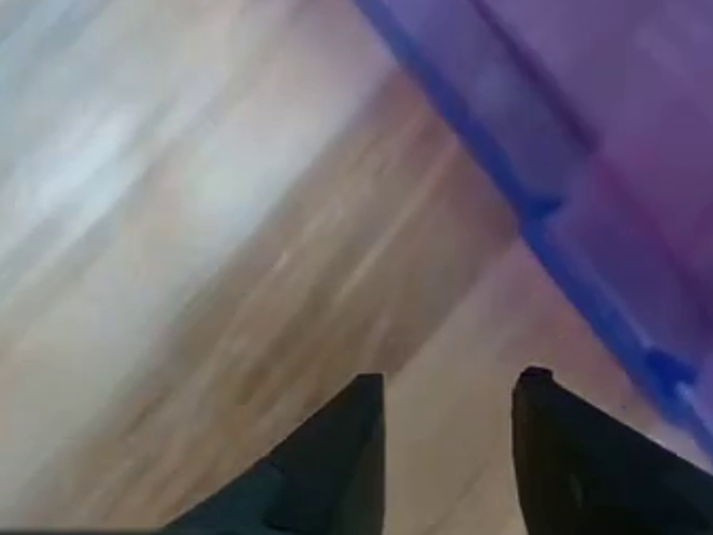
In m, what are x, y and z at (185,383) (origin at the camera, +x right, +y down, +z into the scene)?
(-0.028, 0.019, 0.114)

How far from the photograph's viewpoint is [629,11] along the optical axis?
0.126 metres

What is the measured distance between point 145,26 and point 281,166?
3.2 cm

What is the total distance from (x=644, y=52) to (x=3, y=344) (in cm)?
12.2

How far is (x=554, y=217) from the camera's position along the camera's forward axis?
124 millimetres

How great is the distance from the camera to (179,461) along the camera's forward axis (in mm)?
113

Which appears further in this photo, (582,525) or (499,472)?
(499,472)

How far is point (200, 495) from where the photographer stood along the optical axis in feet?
0.372

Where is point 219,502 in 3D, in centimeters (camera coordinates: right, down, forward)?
(-1.3, 2.2, 6.6)

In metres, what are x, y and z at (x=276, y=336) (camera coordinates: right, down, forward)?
(-0.013, 0.012, 0.116)

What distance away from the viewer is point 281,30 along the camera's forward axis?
0.119m

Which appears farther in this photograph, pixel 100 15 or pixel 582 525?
pixel 100 15

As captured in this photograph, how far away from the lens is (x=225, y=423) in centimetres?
11.4

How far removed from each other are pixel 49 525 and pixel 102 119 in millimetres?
65

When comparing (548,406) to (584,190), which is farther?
(584,190)

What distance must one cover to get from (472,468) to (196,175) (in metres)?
0.069

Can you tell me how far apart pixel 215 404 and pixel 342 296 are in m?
0.028

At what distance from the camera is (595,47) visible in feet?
0.410

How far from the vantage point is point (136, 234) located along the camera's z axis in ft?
0.374

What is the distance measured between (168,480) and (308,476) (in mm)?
51

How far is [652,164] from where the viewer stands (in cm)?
12.6
